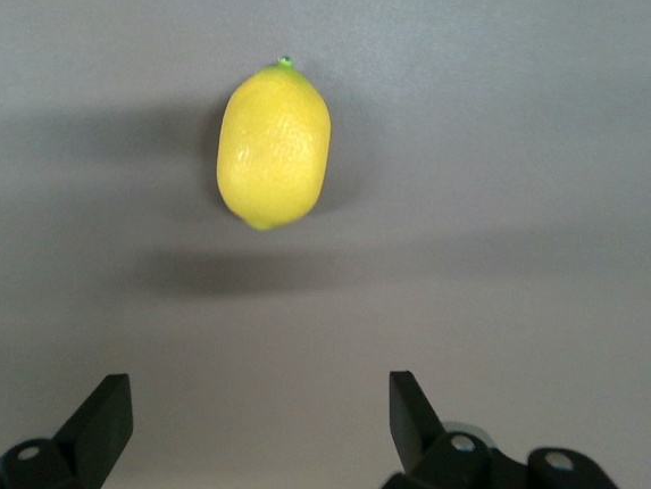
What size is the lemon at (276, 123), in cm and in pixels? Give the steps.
Real span ≈ 9.9 cm
Endpoints: (261, 230), (286, 58)
Apparent span = √((286 − 261)² + (230 − 58)²) = 174 px
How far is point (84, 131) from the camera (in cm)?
26.8
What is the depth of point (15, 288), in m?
0.299
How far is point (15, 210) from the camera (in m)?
0.283
